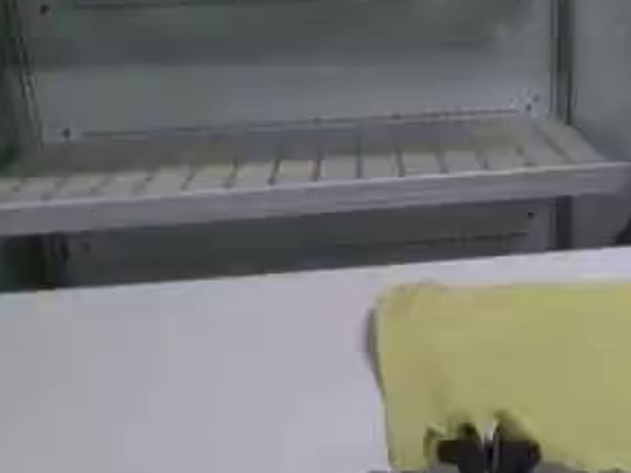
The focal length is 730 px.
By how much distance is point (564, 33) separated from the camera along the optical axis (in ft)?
3.959

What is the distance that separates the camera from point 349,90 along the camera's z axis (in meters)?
1.264

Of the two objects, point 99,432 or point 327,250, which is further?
point 327,250

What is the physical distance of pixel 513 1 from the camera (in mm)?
1205

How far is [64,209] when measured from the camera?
3.127 feet

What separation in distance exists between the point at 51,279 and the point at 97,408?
103.5 centimetres

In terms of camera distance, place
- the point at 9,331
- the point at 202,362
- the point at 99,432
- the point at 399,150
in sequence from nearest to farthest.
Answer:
the point at 99,432, the point at 202,362, the point at 9,331, the point at 399,150

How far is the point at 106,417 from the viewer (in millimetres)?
361

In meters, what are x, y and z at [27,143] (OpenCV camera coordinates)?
(-0.456, -0.148, 1.277)

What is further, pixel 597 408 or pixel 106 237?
pixel 106 237

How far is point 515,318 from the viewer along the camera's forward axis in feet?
1.330

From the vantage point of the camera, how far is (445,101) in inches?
49.74

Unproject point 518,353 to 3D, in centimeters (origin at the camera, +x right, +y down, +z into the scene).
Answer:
(10.7, 6.2, 37.0)

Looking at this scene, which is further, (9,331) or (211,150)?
(211,150)

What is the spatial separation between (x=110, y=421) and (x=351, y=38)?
0.986 m

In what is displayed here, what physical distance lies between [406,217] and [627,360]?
961 millimetres

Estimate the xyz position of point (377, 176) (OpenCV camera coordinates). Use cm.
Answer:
(8.7, -8.0, 98.1)

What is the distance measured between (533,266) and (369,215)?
0.837 m

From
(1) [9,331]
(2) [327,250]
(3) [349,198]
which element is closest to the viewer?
(1) [9,331]

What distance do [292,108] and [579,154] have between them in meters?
0.505

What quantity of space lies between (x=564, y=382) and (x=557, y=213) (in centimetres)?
98.4

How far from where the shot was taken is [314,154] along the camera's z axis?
3.624 ft

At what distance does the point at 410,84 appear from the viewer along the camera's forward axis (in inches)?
49.42
